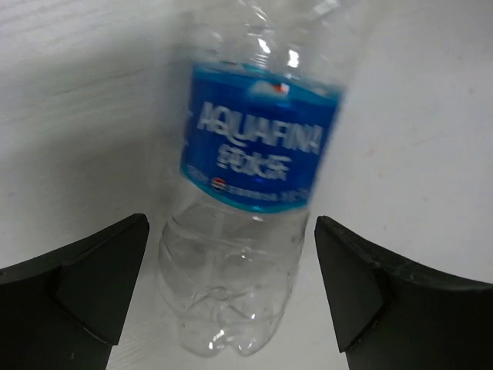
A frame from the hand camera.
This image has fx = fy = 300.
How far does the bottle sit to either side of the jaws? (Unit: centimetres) Right: 1.1 centimetres
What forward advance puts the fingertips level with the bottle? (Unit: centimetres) 1.5 centimetres
